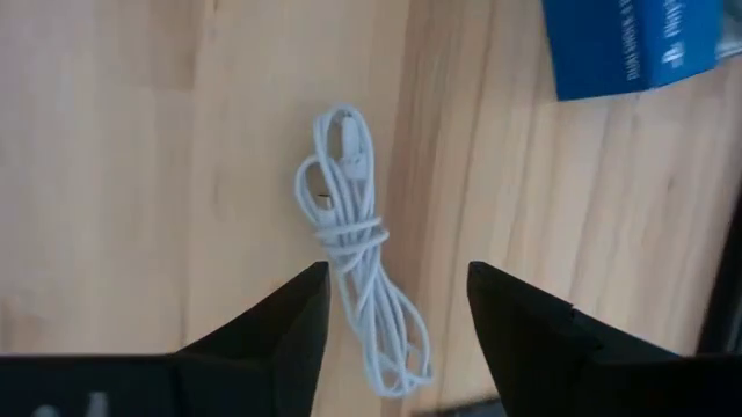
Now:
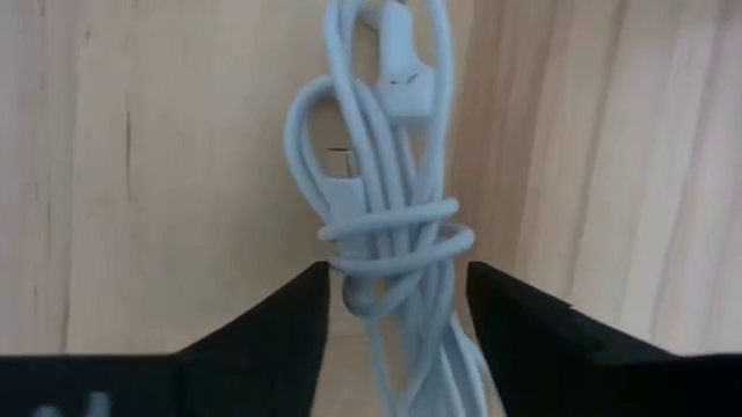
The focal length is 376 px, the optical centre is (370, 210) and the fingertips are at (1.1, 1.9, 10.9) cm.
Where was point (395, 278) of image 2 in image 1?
[351, 255]
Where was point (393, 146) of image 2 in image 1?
[349, 193]
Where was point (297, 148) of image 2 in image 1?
[302, 194]
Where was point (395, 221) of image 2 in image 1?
[351, 229]
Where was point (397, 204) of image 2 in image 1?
[351, 220]
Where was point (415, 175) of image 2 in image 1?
[360, 205]
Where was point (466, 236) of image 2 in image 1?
[385, 234]
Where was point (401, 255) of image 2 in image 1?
[354, 244]
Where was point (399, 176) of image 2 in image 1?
[352, 207]
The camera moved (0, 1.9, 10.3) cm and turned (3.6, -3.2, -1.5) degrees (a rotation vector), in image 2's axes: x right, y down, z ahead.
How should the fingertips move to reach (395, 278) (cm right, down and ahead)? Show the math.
Match in image 1: (351, 255)
Lens distortion: small, but there's too little parallax to triangulate reliably
Depth by eye ~ 10.1 cm
Right of the camera = (x - centre x) * depth / focal length = (395 - 370) * 10.1 / 376 = 0.7 cm
Down from the camera = (y - centre y) * depth / focal length = (278 - 210) * 10.1 / 376 = 1.8 cm
From the fingertips = (right, down, depth) - fingertips = (0.7, 1.8, 10.1) - (1.1, 1.9, 10.9) = (-0.4, -0.1, -0.8) cm
If I closed now, would that point be between the fingertips? yes
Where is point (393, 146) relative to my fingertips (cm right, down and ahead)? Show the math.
Match in image 1: (349, 193)
Lens distortion: small
Corrected for the turn = (349, 193) rotated by (-3.6, 3.2, 1.5) degrees = (370, 216)
Disparity in y = 216 - 146 = 70 px
Pixels from centre = 216 - 210 = 6 px
Depth = (focal length * move down - pixels from centre * move ahead) / disparity = (376 * 1.9 - 6 * 10.3) / 70 = (714.4 - 61.8) / 70 = 652.6 / 70 = 9.3 cm
Right of the camera = (x - centre x) * depth / focal length = (393 - 370) * 9.3 / 376 = 0.6 cm
Down from the camera = (y - centre y) * depth / focal length = (146 - 210) * 9.3 / 376 = -1.6 cm
From the fingertips = (right, down, depth) - fingertips = (0.6, -1.6, 9.3) - (1.1, 1.9, 10.9) = (-0.5, -3.5, -1.6) cm
If I closed now, would that point be between the fingertips? no
